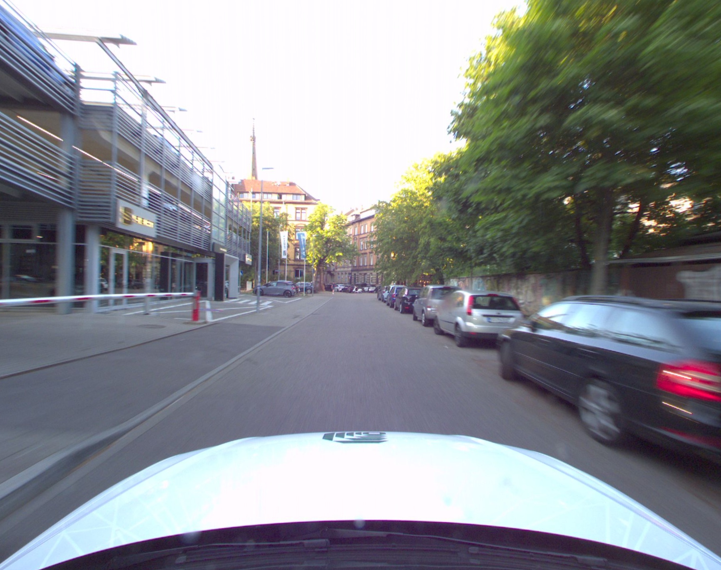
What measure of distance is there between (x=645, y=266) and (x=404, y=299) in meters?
12.8

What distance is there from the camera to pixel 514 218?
9.82m

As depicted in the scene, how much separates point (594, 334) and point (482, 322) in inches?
202

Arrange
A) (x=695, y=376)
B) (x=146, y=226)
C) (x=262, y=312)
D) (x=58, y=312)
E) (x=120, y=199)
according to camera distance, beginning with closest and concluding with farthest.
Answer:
(x=695, y=376), (x=58, y=312), (x=120, y=199), (x=146, y=226), (x=262, y=312)

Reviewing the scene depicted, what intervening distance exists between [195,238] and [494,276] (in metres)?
17.2

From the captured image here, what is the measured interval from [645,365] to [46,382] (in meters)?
7.09

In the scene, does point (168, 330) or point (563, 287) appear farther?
point (563, 287)

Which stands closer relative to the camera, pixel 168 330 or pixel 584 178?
pixel 584 178

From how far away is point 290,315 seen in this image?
18957mm

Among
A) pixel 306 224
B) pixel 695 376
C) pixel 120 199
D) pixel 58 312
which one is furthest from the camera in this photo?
pixel 306 224

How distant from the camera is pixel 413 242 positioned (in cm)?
3350

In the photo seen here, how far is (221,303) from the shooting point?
23.7m

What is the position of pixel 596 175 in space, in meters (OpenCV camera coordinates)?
(4.45, -2.05, 7.47)

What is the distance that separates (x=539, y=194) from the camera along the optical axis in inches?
297

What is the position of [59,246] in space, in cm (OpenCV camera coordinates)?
(-1033, -132, 1289)

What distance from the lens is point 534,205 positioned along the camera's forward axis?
10098 millimetres

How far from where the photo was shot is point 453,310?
10.6 metres

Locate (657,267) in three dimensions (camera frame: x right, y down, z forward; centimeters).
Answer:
(674, -40, 903)

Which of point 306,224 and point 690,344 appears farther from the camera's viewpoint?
point 306,224

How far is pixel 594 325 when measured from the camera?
4.36 meters

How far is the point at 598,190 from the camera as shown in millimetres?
9503

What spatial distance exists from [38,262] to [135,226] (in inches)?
536

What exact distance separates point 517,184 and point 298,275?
6801 centimetres
